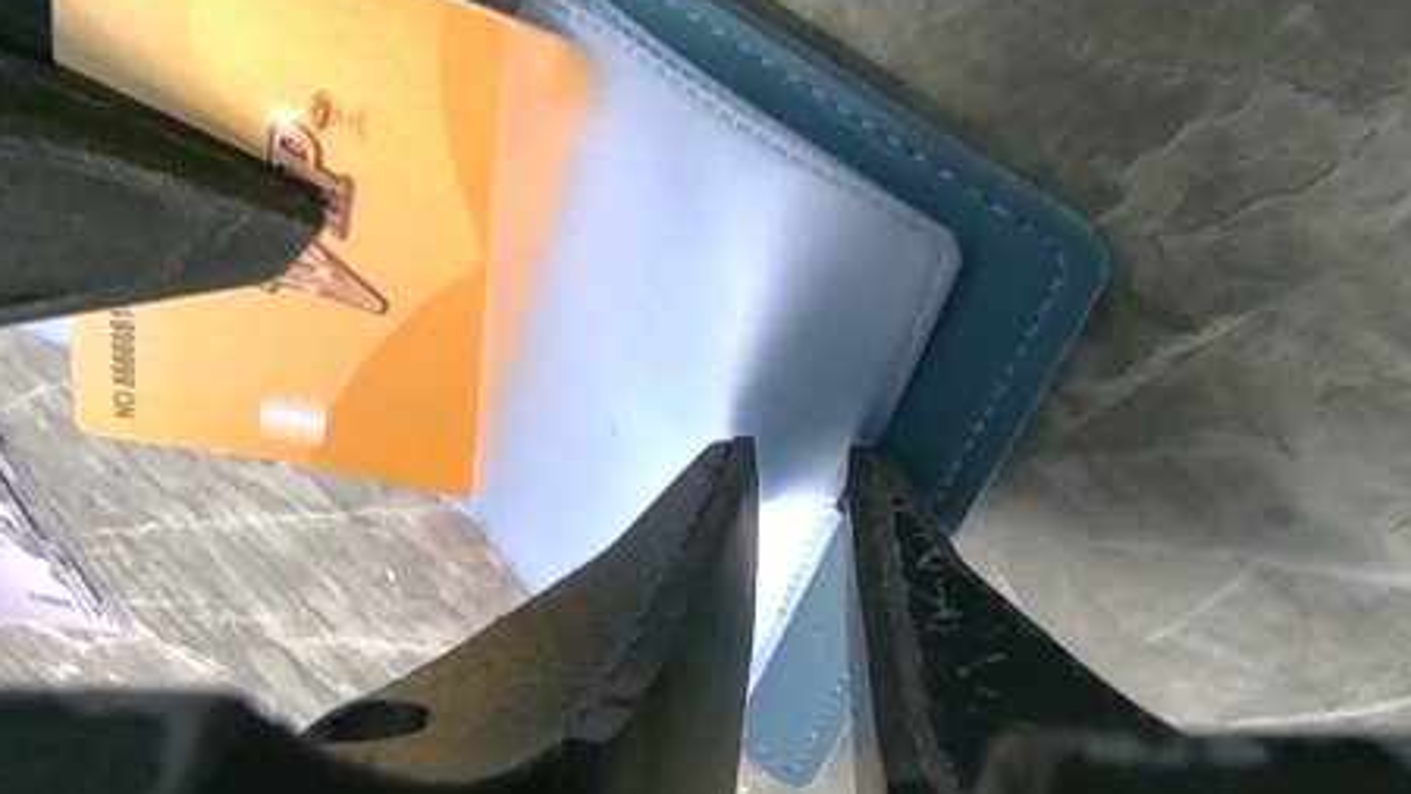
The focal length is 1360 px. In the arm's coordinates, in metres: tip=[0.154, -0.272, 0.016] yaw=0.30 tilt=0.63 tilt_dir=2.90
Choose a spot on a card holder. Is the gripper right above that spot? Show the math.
Card holder: pixel (982, 299)
Spot straight below the gripper: (817, 464)
Offset right in the image ~ 0.017 m
Offset up in the image ~ 0.026 m
Image right, in the arm's axes = (cos(yaw), sin(yaw)) = (cos(0.30), sin(0.30)) = (0.955, 0.296)
Image up, in the arm's axes = (-sin(yaw), cos(yaw)) = (-0.296, 0.955)
Move = offset right * image right + offset up * image up = 0.017 * (0.955, 0.296) + 0.026 * (-0.296, 0.955) = (0.009, 0.030) m
Goal = tip + move = (0.154, -0.272) + (0.009, 0.030) = (0.163, -0.242) m
Distance to move = sqrt(0.009**2 + 0.030**2) = 0.031 m
Lined up (within 0.02 m)? 0.031 >= 0.02, so no
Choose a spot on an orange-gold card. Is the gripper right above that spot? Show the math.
Orange-gold card: pixel (412, 180)
Spot straight below the gripper: (817, 464)
Offset right in the image ~ -0.051 m
Offset up in the image ~ 0.025 m
Image right, in the arm's axes = (cos(yaw), sin(yaw)) = (cos(0.30), sin(0.30)) = (0.955, 0.296)
Image up, in the arm's axes = (-sin(yaw), cos(yaw)) = (-0.296, 0.955)
Move = offset right * image right + offset up * image up = -0.051 * (0.955, 0.296) + 0.025 * (-0.296, 0.955) = (-0.056, 0.009) m
Goal = tip + move = (0.154, -0.272) + (-0.056, 0.009) = (0.098, -0.263) m
Distance to move = sqrt((-0.056)**2 + 0.009**2) = 0.057 m
Lined up (within 0.02 m)? 0.057 >= 0.02, so no
